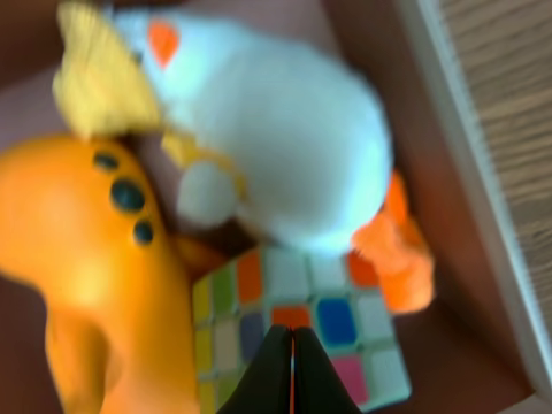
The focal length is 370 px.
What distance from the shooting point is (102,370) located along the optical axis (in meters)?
0.143

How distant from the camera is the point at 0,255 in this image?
0.457 feet

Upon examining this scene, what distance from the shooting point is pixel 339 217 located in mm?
137

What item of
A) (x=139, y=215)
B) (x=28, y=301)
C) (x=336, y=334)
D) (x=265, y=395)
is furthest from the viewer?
(x=28, y=301)

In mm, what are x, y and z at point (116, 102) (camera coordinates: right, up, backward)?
(-57, 37, -136)

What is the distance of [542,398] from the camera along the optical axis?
0.123 meters

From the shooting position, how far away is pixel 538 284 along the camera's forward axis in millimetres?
200

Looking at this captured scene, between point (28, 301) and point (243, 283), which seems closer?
point (243, 283)

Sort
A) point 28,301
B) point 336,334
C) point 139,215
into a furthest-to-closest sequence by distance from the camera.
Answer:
point 28,301, point 139,215, point 336,334

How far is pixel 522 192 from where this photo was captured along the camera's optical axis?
0.190m

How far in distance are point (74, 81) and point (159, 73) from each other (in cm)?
2.9

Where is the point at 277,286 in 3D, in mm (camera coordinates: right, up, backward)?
(1, -27, -128)

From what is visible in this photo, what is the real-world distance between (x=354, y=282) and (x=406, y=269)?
0.082ft

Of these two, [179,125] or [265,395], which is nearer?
[265,395]

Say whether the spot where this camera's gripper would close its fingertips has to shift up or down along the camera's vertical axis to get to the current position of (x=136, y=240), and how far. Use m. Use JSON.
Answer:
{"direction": "up", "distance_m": 0.021}

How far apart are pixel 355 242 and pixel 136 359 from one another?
0.312 ft

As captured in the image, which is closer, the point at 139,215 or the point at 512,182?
the point at 139,215

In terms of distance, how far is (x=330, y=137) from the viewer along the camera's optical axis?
13.3 centimetres

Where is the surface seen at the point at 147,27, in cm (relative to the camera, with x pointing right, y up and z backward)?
(-4.4, 6.3, -13.2)

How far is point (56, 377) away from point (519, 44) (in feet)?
0.814

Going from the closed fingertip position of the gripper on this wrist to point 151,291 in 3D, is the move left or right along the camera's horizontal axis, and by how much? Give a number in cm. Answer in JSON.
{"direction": "left", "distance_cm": 5.1}

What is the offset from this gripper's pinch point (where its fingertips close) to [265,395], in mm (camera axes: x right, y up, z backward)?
(-5, 3, 34)

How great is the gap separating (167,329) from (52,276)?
4.6 cm

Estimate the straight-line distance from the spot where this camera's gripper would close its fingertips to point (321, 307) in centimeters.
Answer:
3.5

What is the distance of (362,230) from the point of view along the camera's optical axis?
0.461ft

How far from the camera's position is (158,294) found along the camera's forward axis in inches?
5.78

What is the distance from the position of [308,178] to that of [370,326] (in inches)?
2.24
